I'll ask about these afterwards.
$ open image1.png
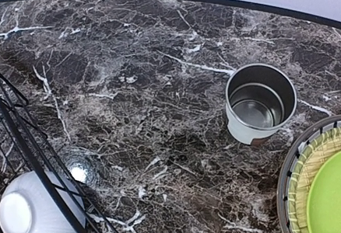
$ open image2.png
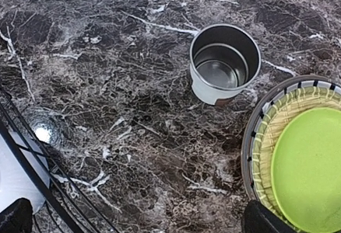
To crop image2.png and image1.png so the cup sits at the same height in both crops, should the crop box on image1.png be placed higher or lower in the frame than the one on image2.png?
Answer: lower
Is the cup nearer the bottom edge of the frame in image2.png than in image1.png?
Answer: no
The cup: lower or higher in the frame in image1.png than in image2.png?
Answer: lower
